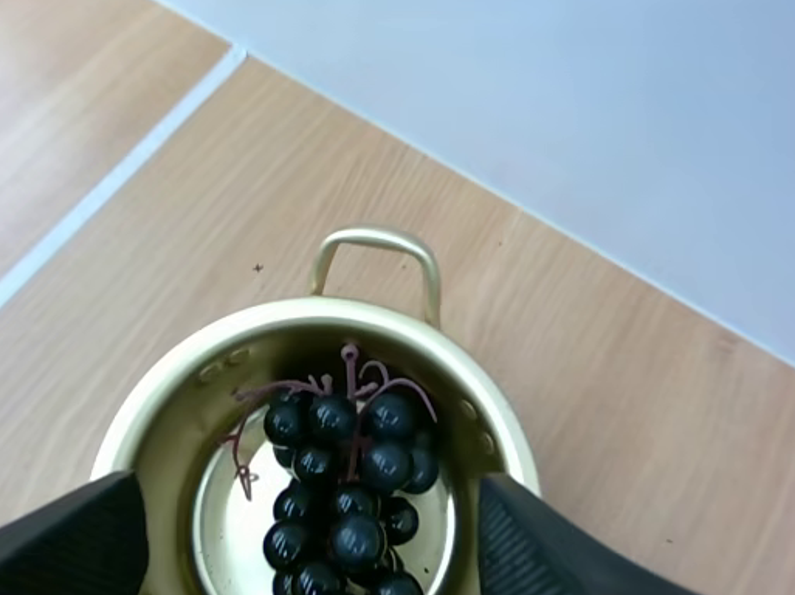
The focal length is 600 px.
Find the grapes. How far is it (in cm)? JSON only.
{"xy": [343, 539], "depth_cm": 22.0}
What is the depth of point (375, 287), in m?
0.33
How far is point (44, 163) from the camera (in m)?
0.35
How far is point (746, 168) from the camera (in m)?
0.36
